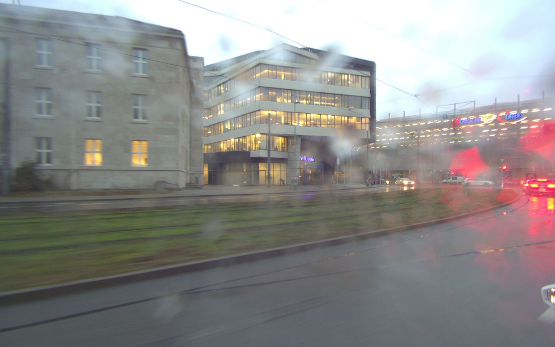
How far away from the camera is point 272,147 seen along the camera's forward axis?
48402 millimetres

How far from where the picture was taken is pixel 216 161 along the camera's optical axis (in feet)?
165

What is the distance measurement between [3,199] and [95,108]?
14.7m

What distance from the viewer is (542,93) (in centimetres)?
1227

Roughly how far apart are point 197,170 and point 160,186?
12855 mm

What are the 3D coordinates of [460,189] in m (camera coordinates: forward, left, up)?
(28.78, -18.26, -1.38)

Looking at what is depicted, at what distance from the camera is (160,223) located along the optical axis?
7.89m

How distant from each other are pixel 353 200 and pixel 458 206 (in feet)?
16.2

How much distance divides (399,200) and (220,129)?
5051 centimetres

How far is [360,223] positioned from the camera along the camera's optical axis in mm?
7800

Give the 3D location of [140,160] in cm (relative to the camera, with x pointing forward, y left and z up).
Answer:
(2275, 1116, 120)

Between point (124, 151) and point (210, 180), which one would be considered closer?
point (124, 151)

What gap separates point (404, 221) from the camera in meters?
8.25

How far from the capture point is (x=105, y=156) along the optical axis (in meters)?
21.9

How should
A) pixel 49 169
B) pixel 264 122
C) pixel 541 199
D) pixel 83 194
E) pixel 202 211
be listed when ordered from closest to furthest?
1. pixel 202 211
2. pixel 83 194
3. pixel 49 169
4. pixel 541 199
5. pixel 264 122

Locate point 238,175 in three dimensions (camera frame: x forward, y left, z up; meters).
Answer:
(48.42, 7.07, -0.04)

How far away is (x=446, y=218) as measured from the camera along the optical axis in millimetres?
9652

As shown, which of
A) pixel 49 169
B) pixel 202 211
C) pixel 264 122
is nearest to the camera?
pixel 202 211

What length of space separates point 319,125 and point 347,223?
141 ft

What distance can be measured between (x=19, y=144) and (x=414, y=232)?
26106 millimetres

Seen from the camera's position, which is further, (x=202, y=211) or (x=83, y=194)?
(x=83, y=194)

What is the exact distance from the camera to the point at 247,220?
8.42 metres

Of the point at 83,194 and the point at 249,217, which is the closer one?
the point at 249,217
